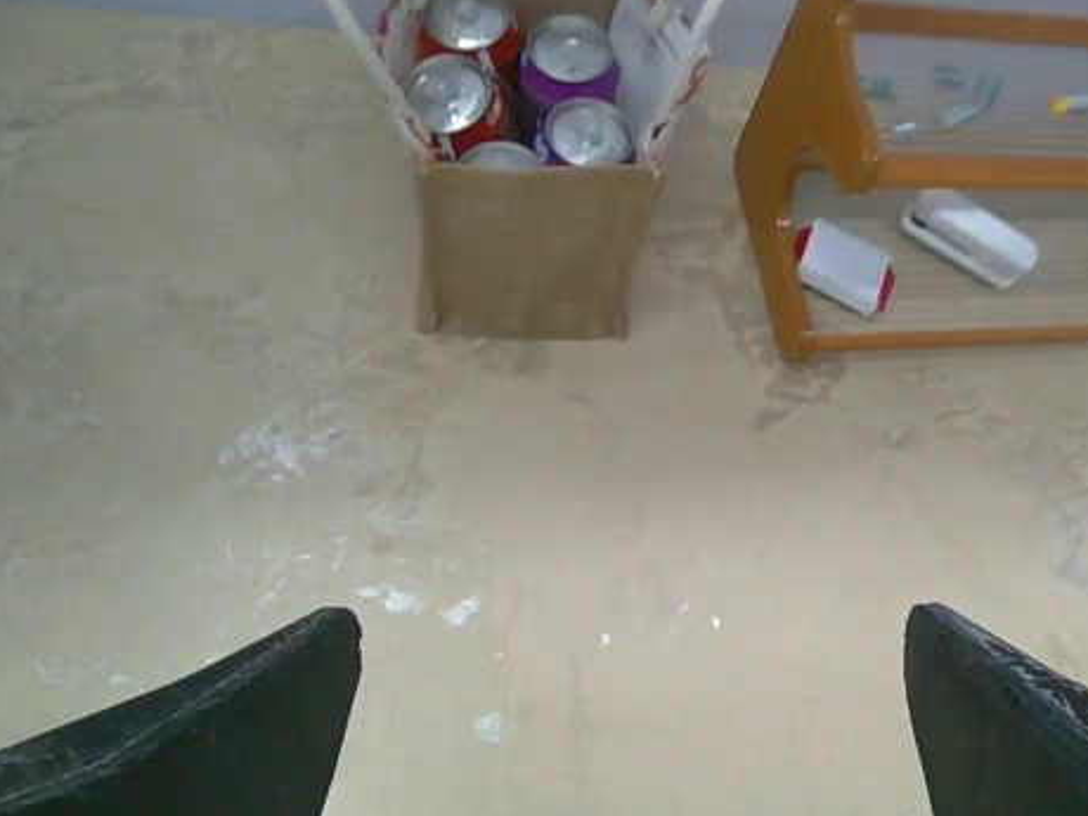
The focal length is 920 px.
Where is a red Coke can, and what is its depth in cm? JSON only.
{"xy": [467, 15], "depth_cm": 56.7}
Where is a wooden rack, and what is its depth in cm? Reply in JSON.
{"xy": [807, 121], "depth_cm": 59.0}
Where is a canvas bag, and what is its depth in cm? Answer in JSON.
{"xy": [530, 251], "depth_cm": 54.5}
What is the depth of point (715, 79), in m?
0.757
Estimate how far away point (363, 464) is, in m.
0.565
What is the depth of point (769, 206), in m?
0.662
